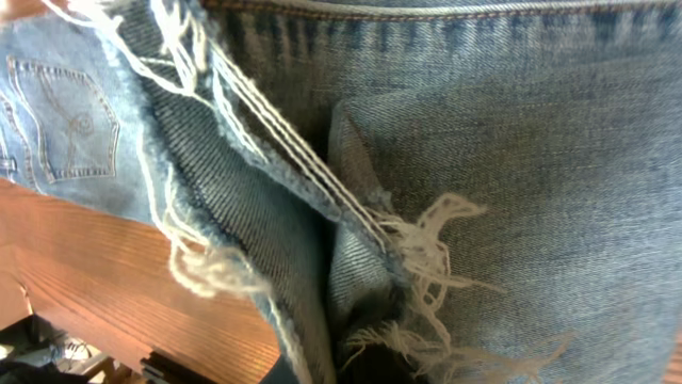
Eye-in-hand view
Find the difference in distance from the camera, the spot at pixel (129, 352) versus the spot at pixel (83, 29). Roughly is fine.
Along the depth axis, the spot at pixel (129, 352) lies beyond the spot at pixel (83, 29) by 6 inches.

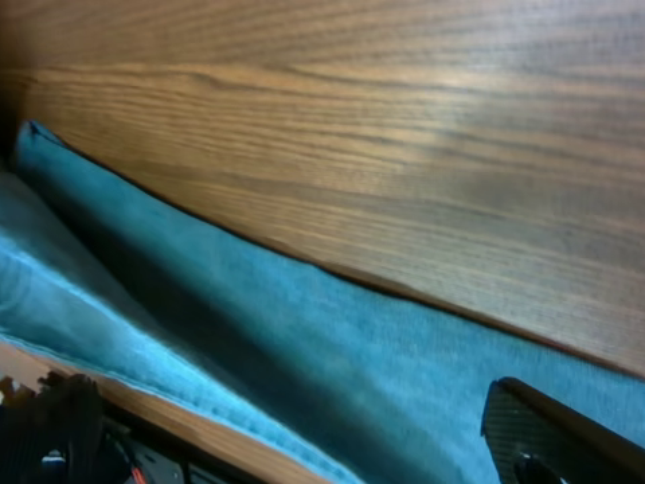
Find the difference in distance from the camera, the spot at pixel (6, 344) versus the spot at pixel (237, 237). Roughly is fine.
Along the depth axis, the spot at pixel (6, 344) lies beyond the spot at pixel (237, 237) by 10 inches.

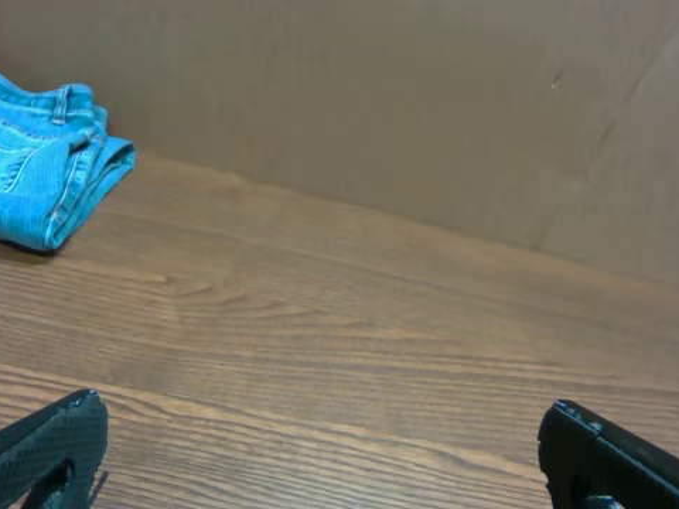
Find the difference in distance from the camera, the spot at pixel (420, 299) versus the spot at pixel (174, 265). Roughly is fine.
Along the depth axis, the spot at pixel (420, 299) lies beyond the spot at pixel (174, 265) by 3 inches.

